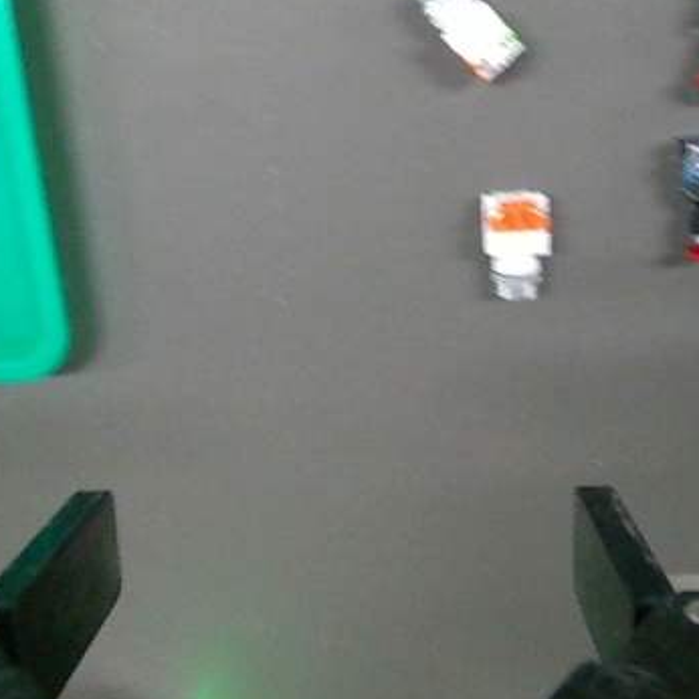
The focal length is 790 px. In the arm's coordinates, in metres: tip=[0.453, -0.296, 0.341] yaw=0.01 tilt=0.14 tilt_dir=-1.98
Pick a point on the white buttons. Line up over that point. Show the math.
White buttons: at (471, 25)
Spot straight below the gripper: (412, 224)
Error right in the picture ≈ 0.036 m
Error up in the picture ≈ 0.122 m
Picture right, in the arm's axes = (cos(yaw), sin(yaw)) = (cos(0.01), sin(0.01)) = (1.000, 0.010)
Picture up, in the arm's axes = (-sin(yaw), cos(yaw)) = (-0.010, 1.000)
Move = error right * picture right + error up * picture up = 0.036 * (1.000, 0.010) + 0.122 * (-0.010, 1.000) = (0.035, 0.122) m
Goal = tip + move = (0.453, -0.296) + (0.035, 0.122) = (0.488, -0.174) m
Distance to move = sqrt(0.035^2 + 0.122^2) = 0.127 m
Lined up before moving (within 0.02 m)? 0.127 >= 0.02, so no
